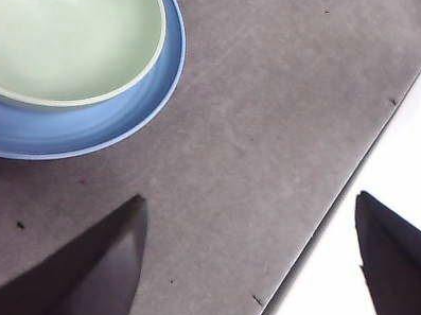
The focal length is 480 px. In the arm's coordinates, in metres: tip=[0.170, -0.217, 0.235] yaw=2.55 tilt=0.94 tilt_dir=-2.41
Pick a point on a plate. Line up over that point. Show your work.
Plate: pixel (118, 123)
Where the gripper would land: (143, 311)
Offset right in the image ≈ -0.034 m
Offset up in the image ≈ 0.102 m
Image right, in the arm's axes = (cos(yaw), sin(yaw)) = (cos(2.55), sin(2.55)) = (-0.830, 0.558)
Image up, in the arm's axes = (-sin(yaw), cos(yaw)) = (-0.558, -0.830)
Move = offset right × image right + offset up × image up = -0.034 × (-0.830, 0.558) + 0.102 × (-0.558, -0.830) = (-0.029, -0.104) m
Target = tip + move = (0.170, -0.217) + (-0.029, -0.104) = (0.141, -0.321) m
Distance to move = √((-0.029)² + (-0.104)²) = 0.108 m
Already lined up (within 0.02 m)? 0.108 ≥ 0.02, so no
